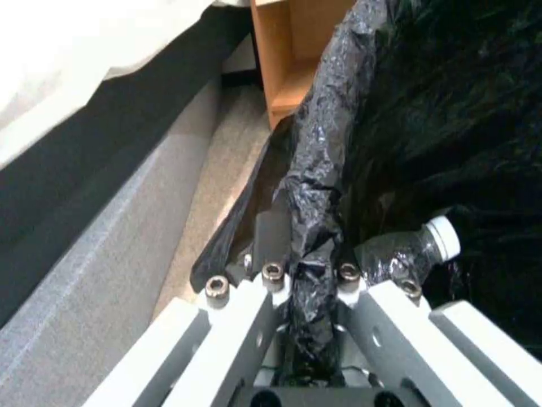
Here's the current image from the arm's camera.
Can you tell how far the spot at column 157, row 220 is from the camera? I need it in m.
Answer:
The spot at column 157, row 220 sits about 0.503 m away.
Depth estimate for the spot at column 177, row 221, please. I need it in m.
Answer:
The camera is 0.584 m from the spot at column 177, row 221.
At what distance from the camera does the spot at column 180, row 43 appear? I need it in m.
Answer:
Looks like 0.505 m.
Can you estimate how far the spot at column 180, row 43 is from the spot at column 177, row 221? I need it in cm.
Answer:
26.3 cm
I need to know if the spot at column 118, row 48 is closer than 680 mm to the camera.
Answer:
yes
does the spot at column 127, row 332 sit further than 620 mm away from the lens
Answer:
no
